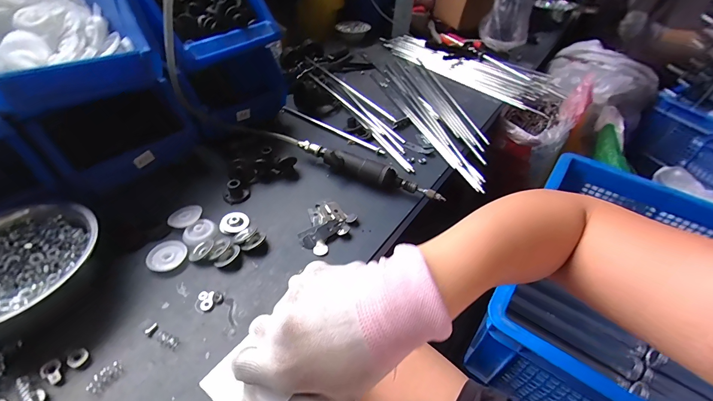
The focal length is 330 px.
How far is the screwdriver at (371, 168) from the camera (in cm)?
58.1
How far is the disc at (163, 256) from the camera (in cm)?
45.5
